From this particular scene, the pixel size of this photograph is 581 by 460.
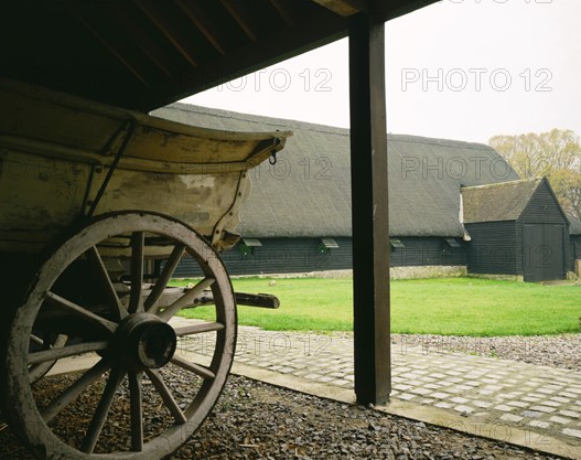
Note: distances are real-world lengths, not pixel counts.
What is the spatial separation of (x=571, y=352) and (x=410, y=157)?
25585mm

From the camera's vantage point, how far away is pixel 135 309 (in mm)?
2223

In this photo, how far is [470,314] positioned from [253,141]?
7.92m

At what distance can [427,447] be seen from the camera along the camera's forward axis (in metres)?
2.57

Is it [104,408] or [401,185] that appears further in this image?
[401,185]

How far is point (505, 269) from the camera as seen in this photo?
24.4 metres

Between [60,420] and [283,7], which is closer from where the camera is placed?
[60,420]

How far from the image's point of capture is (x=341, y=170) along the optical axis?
2669cm

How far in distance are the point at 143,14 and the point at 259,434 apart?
386 centimetres

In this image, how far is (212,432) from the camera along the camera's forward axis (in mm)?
2762

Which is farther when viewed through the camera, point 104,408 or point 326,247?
point 326,247

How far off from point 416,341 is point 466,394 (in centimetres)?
267

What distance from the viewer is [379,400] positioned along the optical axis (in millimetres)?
3290

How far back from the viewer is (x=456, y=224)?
88.6ft

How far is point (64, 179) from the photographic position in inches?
80.7

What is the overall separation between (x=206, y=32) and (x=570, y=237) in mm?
30524

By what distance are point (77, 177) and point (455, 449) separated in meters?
2.47

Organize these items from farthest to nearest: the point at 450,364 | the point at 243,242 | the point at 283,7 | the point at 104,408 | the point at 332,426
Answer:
the point at 243,242 → the point at 450,364 → the point at 283,7 → the point at 332,426 → the point at 104,408

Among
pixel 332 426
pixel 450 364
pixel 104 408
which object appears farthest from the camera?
pixel 450 364

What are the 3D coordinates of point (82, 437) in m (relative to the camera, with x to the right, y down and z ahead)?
(-1.25, 1.24, 2.67)

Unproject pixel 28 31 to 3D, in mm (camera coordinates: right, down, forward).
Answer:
(-2727, -2061, 4717)

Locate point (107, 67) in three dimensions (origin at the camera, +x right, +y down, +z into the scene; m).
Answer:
(-2.08, -1.84, 5.16)

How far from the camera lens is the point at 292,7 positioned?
12.5ft
